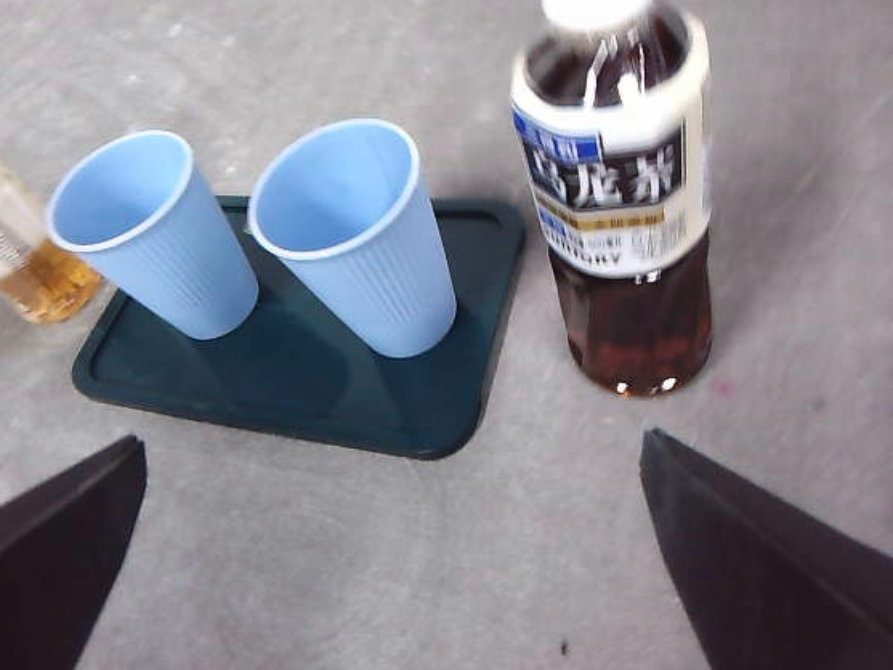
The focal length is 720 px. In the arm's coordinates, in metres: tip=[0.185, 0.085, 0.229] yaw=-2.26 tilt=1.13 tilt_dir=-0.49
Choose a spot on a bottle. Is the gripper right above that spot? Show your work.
Bottle: at (610, 85)
Where the gripper would land: below the image
Gap right in the image: about 0.054 m
Gap up in the image: about 0.122 m
Image right, in the arm's axes = (cos(yaw), sin(yaw)) = (cos(-2.26), sin(-2.26)) = (-0.636, -0.772)
Image up, in the arm's axes = (-sin(yaw), cos(yaw)) = (0.772, -0.636)
Move = gap right * image right + gap up * image up = 0.054 * (-0.636, -0.772) + 0.122 * (0.772, -0.636) = (0.060, -0.119) m
Target = tip + move = (0.185, 0.085) + (0.060, -0.119) = (0.245, -0.034) m
Distance to move = sqrt(0.060^2 + (-0.119)^2) = 0.133 m
Lined up (within 0.02 m)? 0.133 >= 0.02, so no
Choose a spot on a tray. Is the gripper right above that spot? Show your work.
Tray: at (292, 374)
Where the gripper would land: below the image
Gap right in the image: about -0.137 m
Gap up in the image: about 0.168 m
Image right, in the arm's axes = (cos(yaw), sin(yaw)) = (cos(-2.26), sin(-2.26)) = (-0.636, -0.772)
Image up, in the arm's axes = (-sin(yaw), cos(yaw)) = (0.772, -0.636)
Move = gap right * image right + gap up * image up = -0.137 * (-0.636, -0.772) + 0.168 * (0.772, -0.636) = (0.217, -0.001) m
Target = tip + move = (0.185, 0.085) + (0.217, -0.001) = (0.402, 0.084) m
Distance to move = sqrt(0.217^2 + (-0.001)^2) = 0.217 m
Lined up (within 0.02 m)? 0.217 >= 0.02, so no
